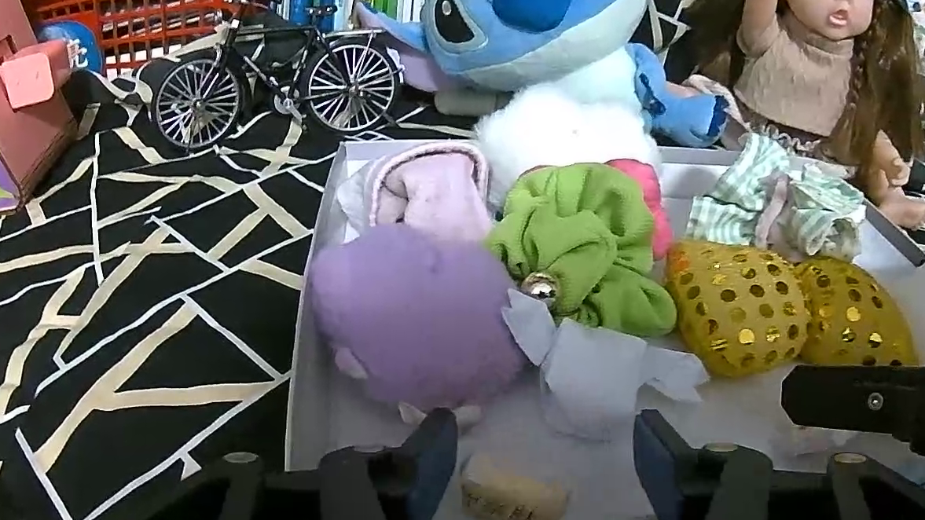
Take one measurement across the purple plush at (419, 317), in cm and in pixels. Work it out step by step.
Actual span: about 6.3 cm
Endpoints: (322, 335), (507, 301)
Span in pixels = sqrt((507 - 322)^2 + (335 - 301)^2) = 188 px
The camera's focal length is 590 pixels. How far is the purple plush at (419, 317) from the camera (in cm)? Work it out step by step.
Depth = focal length * actual span / span in pixels = 590 * 6.3 / 188 = 19.8 cm
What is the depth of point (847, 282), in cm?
22.9
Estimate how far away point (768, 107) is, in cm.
40.8
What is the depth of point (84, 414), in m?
0.159
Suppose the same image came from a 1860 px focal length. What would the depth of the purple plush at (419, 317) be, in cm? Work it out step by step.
Depth = focal length * actual span / span in pixels = 1860 * 6.3 / 188 = 62.3 cm
